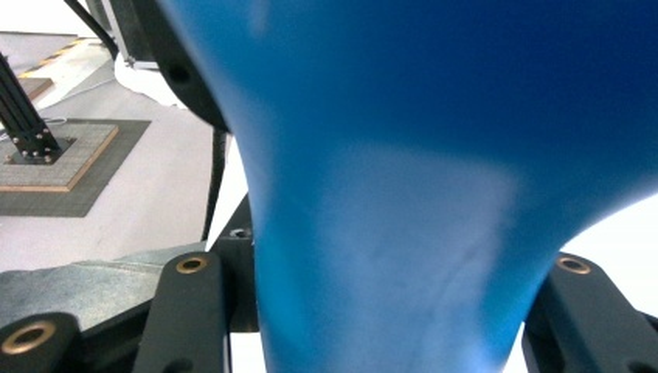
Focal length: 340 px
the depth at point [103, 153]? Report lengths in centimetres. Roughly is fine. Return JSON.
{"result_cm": 137}

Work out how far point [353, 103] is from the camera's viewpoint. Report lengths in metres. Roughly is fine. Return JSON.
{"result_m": 0.04}

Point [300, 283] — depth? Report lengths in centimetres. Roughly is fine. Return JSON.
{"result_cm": 7}

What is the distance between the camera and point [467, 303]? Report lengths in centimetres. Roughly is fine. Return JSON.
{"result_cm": 6}

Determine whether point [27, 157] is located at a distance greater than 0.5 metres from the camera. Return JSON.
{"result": true}

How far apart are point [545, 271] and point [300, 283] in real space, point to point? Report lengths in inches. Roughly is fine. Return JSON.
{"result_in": 2}

